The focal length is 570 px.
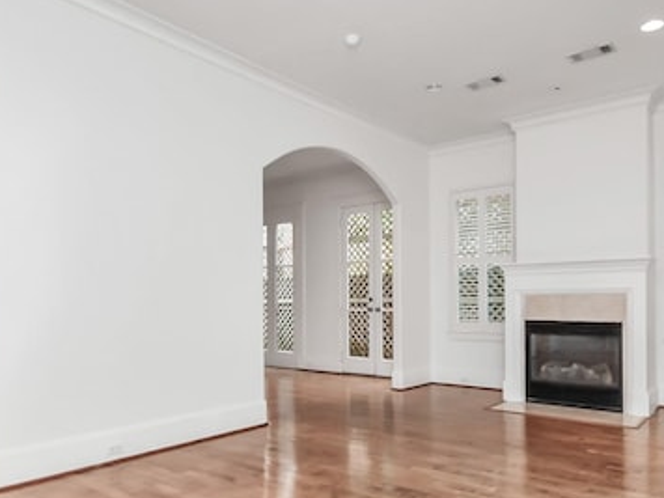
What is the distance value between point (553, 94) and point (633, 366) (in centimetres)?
267

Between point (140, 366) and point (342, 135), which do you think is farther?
point (342, 135)

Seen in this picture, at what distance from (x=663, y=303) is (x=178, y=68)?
4.94 metres

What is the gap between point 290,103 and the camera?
528cm

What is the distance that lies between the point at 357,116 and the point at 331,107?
1.47 feet

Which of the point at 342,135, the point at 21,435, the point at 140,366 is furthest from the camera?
the point at 342,135

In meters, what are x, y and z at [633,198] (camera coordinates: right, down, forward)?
(2.88, -0.47, 5.44)

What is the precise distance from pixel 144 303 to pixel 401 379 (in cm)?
362

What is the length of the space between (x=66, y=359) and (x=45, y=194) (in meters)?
1.02

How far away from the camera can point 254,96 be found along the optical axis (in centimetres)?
492

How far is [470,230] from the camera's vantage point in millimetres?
7013

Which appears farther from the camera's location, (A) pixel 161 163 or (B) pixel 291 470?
(A) pixel 161 163

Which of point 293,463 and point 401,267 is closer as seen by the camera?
point 293,463

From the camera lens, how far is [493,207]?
6817 mm

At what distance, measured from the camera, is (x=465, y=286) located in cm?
701

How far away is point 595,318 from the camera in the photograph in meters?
5.40

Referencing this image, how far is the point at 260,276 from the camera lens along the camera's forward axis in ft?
15.9

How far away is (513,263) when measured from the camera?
599cm

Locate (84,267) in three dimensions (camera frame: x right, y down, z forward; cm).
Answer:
(-158, 13, 365)

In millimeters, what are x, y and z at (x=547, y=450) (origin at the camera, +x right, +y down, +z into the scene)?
(1533, 1437, 3935)

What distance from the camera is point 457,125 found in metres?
6.50

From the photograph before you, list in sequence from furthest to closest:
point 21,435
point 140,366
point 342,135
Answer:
1. point 342,135
2. point 140,366
3. point 21,435

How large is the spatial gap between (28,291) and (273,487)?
1.85 meters
